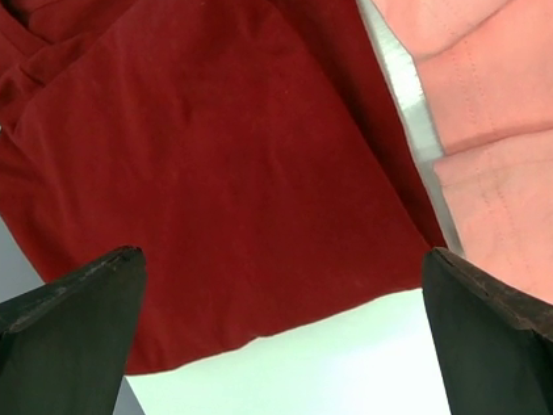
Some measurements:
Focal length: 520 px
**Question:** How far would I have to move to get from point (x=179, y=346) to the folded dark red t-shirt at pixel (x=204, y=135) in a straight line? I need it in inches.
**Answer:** Around 5.5 in

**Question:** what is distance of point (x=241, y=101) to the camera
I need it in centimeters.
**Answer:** Around 25.3 cm

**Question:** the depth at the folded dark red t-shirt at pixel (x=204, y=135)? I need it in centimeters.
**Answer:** Around 27.4 cm

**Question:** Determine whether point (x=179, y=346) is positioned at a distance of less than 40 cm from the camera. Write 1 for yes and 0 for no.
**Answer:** 1

